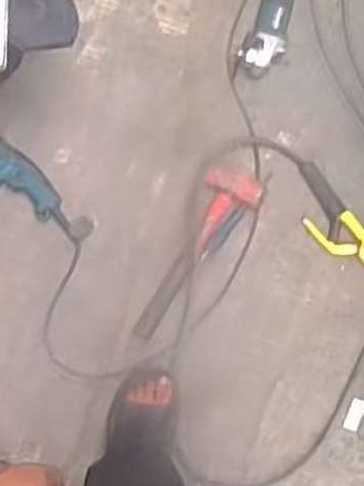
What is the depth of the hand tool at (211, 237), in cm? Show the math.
Edges: (225, 167), (145, 341)
Real size across the view ≈ 35.7 cm
Apparent size = √((225 − 145)² + (341 − 167)²) = 192 px
Focal length ≈ 760 px
Depth = focal length × real size ÷ apparent size = 760 × 35.7 ÷ 192 = 141.3 cm
